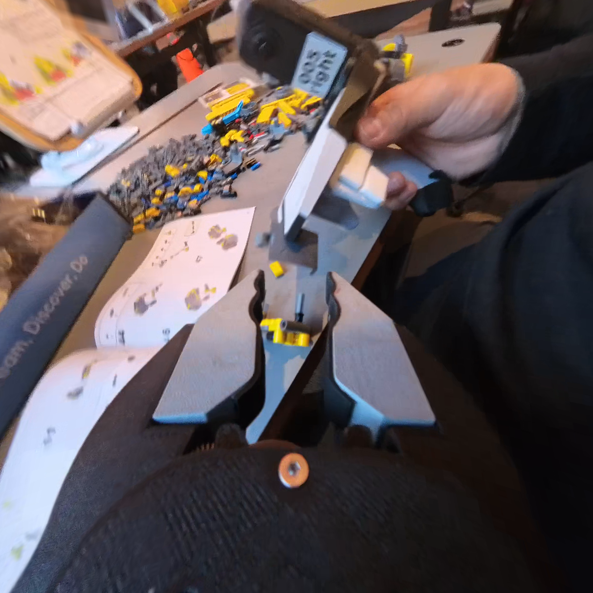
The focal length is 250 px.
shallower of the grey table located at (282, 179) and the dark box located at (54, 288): dark box
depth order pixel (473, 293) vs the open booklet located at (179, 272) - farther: open booklet located at (179, 272)
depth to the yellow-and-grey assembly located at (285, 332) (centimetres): 17.0
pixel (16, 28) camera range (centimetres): 41.4
